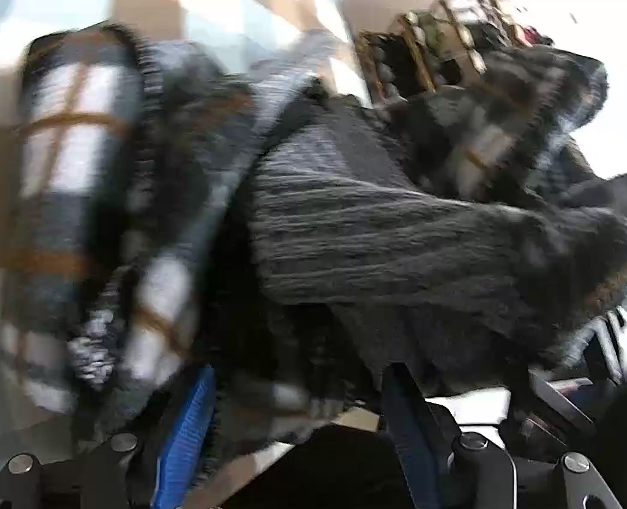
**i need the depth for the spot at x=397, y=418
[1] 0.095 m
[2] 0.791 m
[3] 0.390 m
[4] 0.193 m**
1

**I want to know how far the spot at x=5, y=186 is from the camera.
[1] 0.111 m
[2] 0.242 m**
1

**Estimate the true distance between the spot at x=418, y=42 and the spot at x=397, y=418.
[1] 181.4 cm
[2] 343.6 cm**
1

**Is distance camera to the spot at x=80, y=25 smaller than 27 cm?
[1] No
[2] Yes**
2

